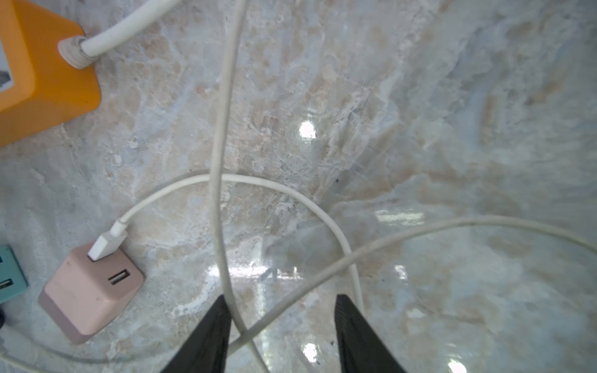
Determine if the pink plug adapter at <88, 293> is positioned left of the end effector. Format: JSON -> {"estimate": true}
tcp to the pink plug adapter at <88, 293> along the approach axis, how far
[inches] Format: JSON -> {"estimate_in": 0.7}
